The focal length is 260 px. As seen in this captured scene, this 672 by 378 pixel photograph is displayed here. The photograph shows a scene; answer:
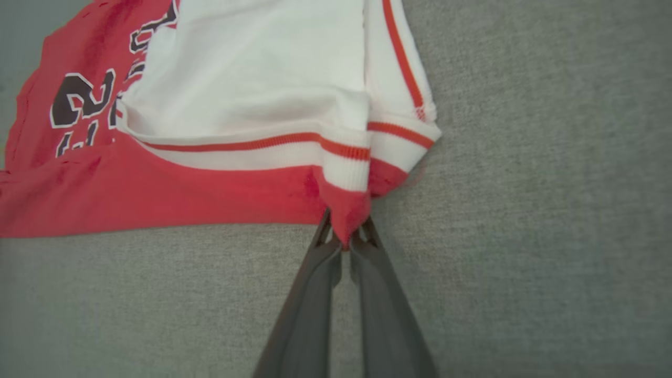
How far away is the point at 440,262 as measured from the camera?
8.7 cm

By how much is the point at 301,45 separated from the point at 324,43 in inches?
0.42

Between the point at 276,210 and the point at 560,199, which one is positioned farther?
the point at 276,210

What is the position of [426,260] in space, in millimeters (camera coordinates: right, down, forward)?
(31, 25, 89)

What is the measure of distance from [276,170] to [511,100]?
0.287 ft

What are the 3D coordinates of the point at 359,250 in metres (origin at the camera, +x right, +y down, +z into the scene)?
(0.007, 0.018, 0.075)

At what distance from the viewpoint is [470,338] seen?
0.080 meters

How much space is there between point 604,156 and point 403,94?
0.212 ft

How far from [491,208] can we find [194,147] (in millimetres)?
117

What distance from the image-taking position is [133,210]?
13.4cm

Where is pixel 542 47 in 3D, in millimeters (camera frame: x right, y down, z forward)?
(72, -49, 87)

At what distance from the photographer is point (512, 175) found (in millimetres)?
84

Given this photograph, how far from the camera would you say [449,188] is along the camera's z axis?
3.55 inches

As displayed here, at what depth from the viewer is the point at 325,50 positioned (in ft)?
0.347

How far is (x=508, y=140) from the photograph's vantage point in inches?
3.39

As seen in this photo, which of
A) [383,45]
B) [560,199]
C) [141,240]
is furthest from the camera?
[141,240]

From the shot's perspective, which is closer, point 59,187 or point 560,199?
point 560,199

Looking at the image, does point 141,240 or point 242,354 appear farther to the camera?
point 141,240

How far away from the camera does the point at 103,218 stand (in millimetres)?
144

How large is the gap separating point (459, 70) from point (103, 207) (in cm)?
19.0

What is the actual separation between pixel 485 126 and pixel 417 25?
0.052 metres

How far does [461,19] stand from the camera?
0.100 m

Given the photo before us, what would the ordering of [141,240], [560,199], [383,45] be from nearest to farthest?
[560,199], [383,45], [141,240]
